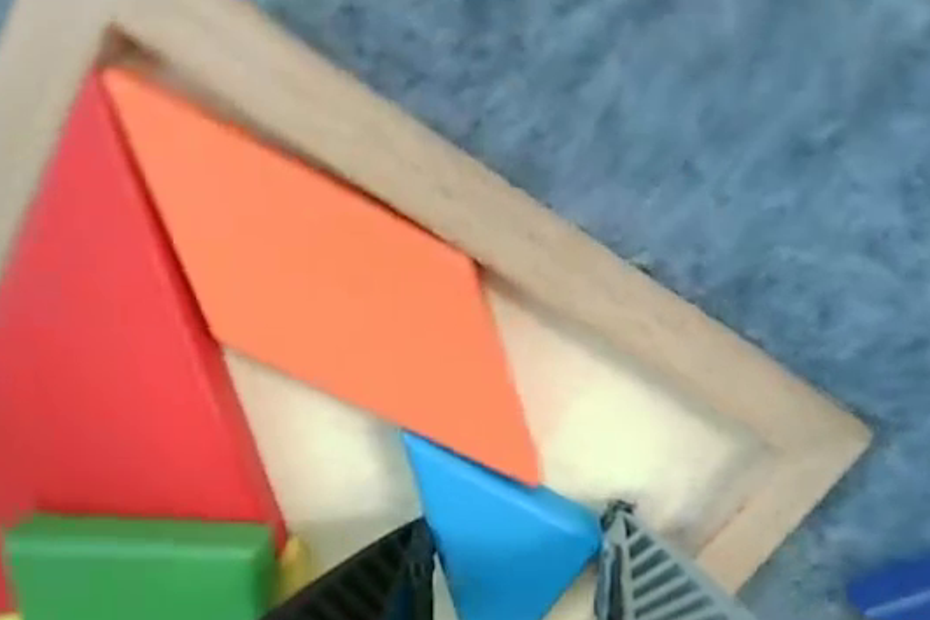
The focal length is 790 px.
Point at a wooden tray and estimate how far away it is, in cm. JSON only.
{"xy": [675, 342], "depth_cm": 10.4}
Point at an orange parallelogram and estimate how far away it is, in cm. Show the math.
Location: (326, 289)
Edges: (276, 366), (365, 195)
Size in the image = √((365 − 276)² + (366 − 195)²) = 193 px
Real size ≈ 2.6 cm
Depth = focal length × real size ÷ size in the image = 790 × 2.6 ÷ 193 = 10.6 cm
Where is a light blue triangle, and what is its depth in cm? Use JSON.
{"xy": [508, 578], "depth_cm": 11.7}
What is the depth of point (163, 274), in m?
0.098
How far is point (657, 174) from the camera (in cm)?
9.8
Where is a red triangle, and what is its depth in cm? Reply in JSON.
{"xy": [81, 431], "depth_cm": 10.8}
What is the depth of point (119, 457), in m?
0.109
